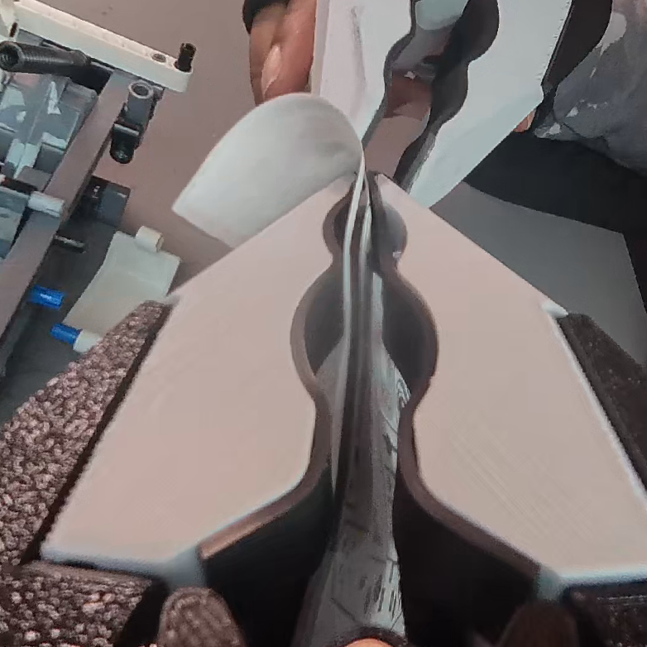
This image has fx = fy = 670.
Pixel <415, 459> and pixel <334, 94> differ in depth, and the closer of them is pixel <415, 459>.
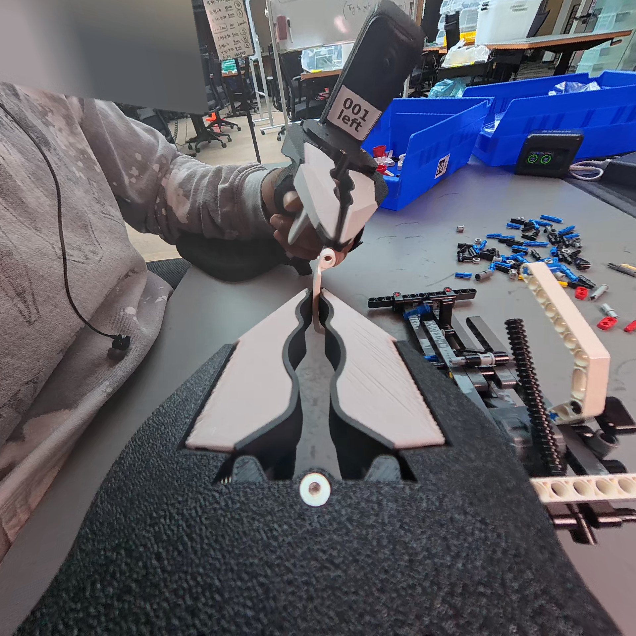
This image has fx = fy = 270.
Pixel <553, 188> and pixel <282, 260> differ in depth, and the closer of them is pixel <282, 260>.
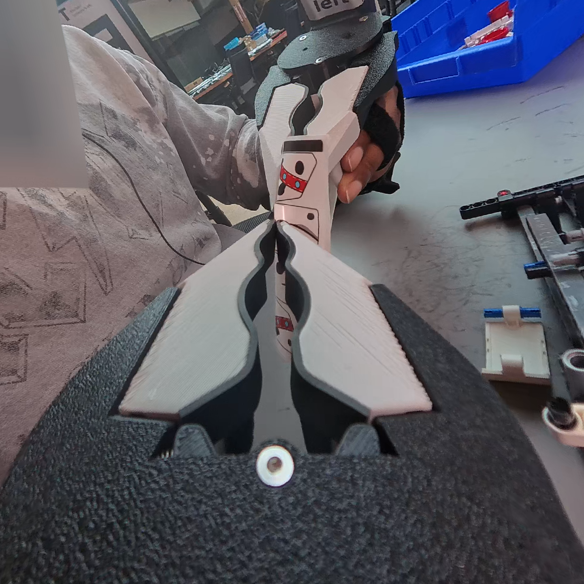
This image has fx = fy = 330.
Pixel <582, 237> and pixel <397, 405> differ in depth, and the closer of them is pixel <397, 405>.
